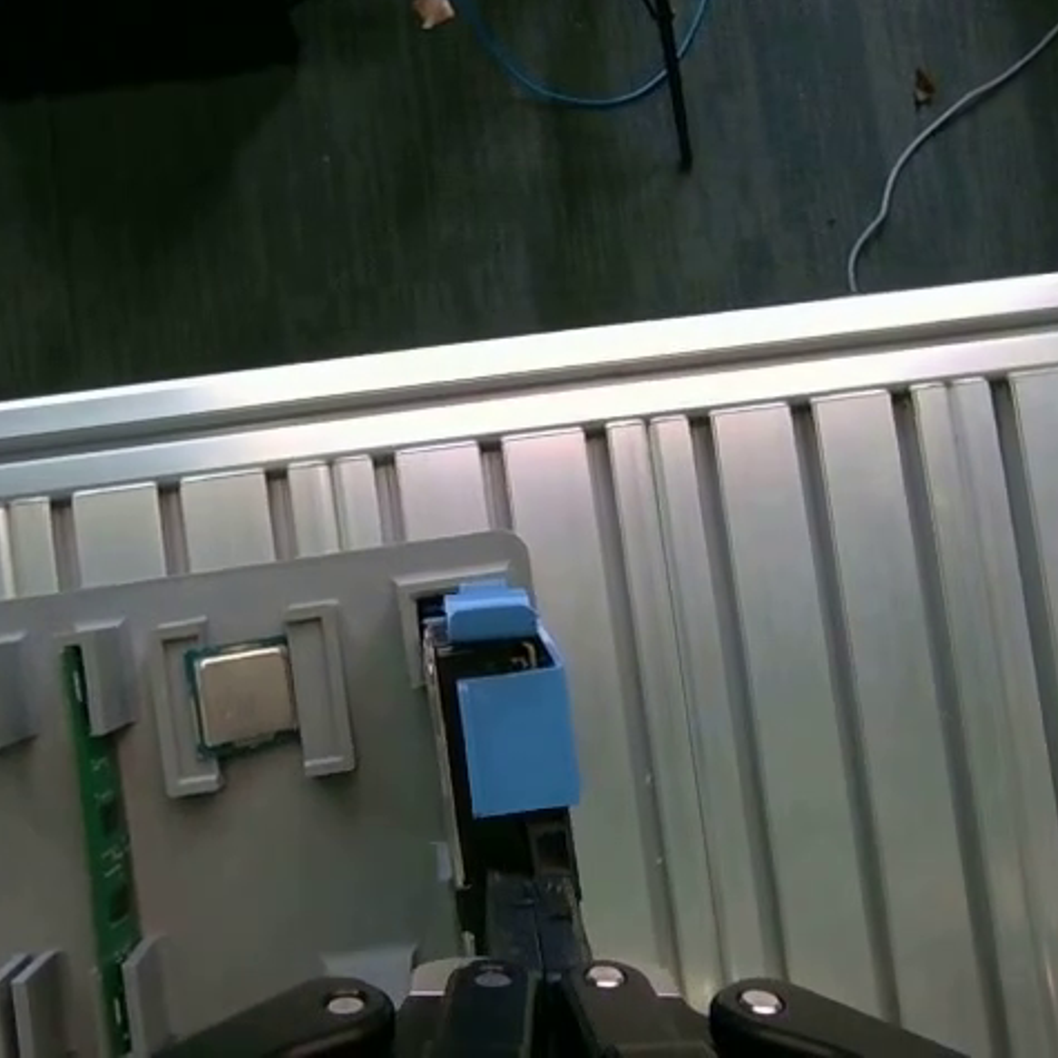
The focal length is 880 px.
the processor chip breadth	1.3in
